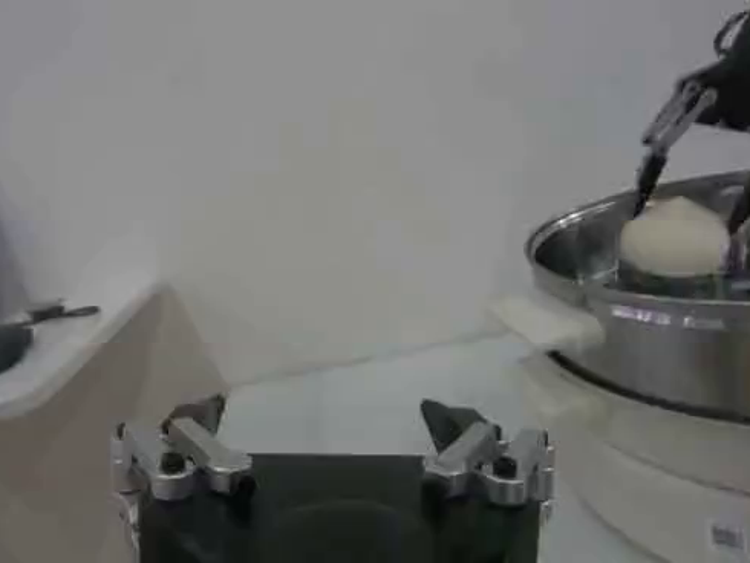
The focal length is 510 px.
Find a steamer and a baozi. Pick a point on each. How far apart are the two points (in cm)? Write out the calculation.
Steamer: at (671, 331), depth: about 29.1 cm
Baozi: at (674, 239), depth: about 42.4 cm
Difference across the image: about 12.0 cm
Depth difference = 42.4 - 29.1 = 13.3 cm
Total distance = sqrt(difference across the image^2 + depth difference^2) = sqrt(12.0^2 + 13.3^2) = 17.9 cm
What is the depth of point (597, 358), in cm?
34.0
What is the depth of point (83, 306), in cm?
70.1
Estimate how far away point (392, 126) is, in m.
0.68
